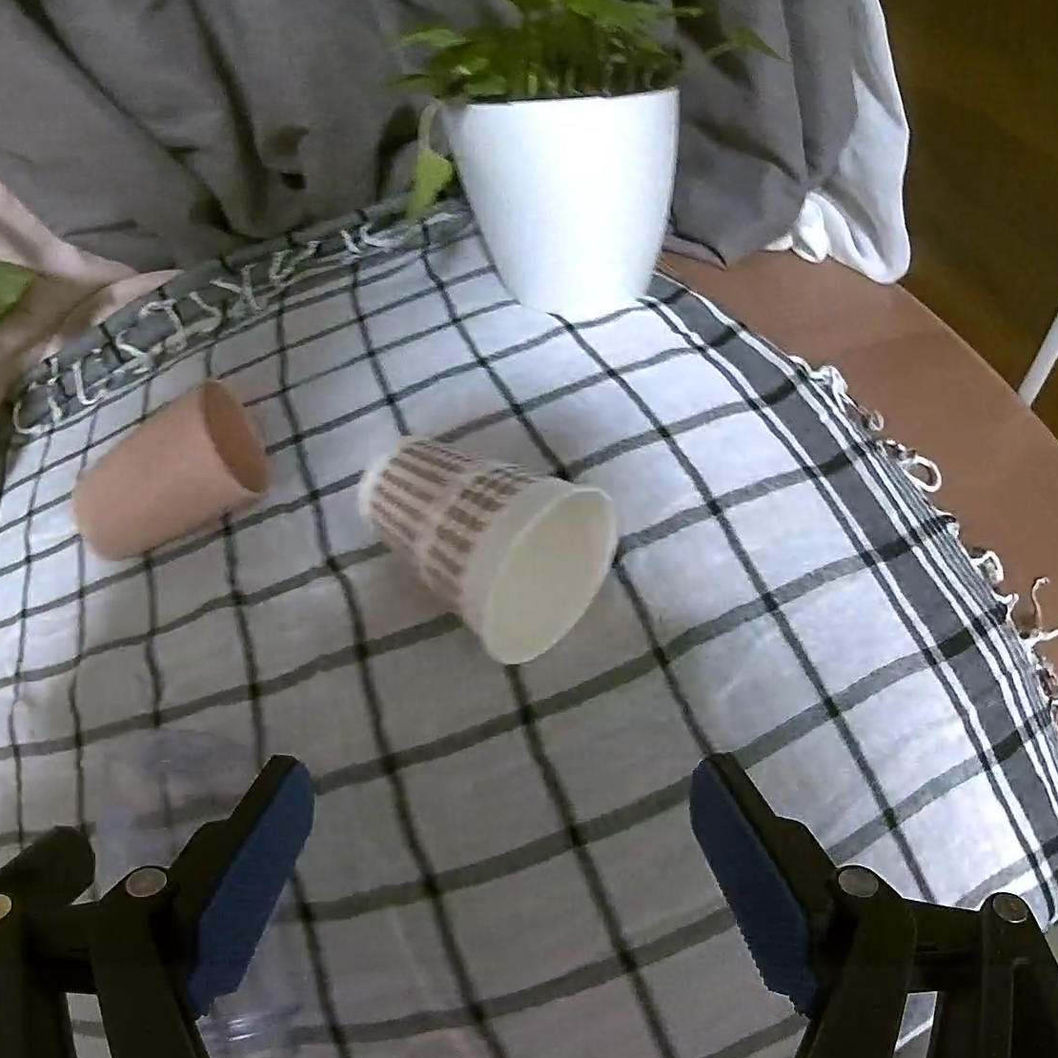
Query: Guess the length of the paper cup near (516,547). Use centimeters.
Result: 9.9 centimetres.
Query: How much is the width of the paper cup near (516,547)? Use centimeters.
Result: 6.0 centimetres.
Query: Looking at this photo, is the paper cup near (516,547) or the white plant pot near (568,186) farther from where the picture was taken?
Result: The white plant pot.
